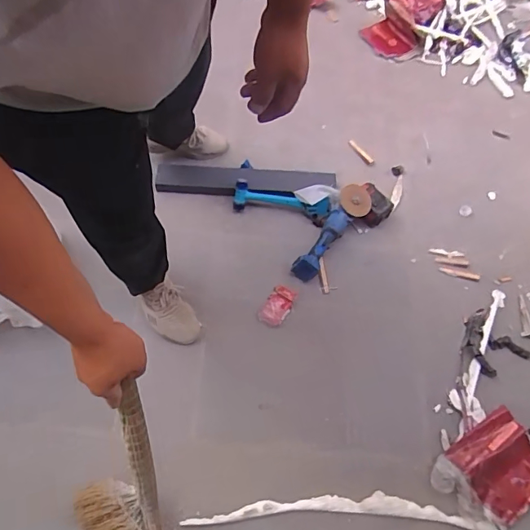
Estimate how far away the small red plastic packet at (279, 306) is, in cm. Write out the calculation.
Edges: (288, 287), (267, 324)
True size: about 12.3 cm
Size in pixels = sqrt((288 - 267)^2 + (324 - 287)^2) = 43 px
Focal length: about 460 px
Depth = focal length * true size / size in pixels = 460 * 12.3 / 43 = 131.6 cm
